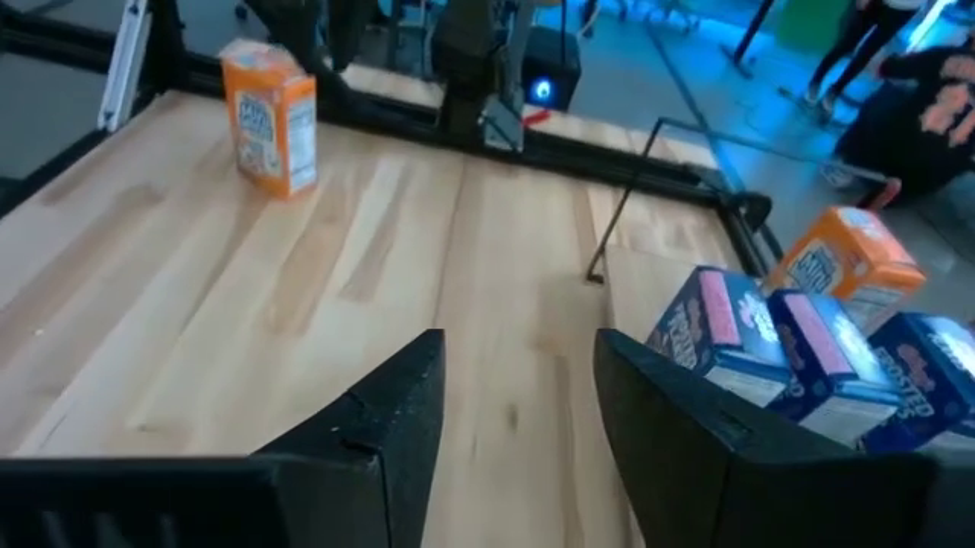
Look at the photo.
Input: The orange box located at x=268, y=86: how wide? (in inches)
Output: My estimate is 3.4 inches.
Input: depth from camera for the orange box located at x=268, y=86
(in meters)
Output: About 0.436 meters.
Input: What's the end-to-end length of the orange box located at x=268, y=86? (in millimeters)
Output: 145 millimeters.
